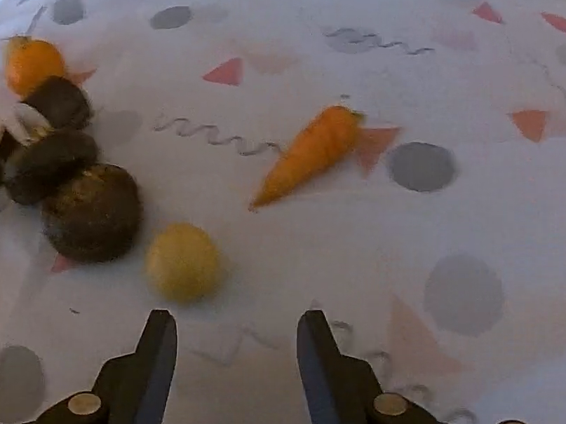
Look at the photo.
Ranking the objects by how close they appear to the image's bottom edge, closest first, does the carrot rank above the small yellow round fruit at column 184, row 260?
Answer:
No.
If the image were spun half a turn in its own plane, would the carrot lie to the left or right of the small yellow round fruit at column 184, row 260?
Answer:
Left.
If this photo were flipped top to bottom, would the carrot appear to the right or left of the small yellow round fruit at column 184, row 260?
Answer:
Right.
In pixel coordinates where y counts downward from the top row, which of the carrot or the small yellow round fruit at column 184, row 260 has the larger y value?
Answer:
The small yellow round fruit.
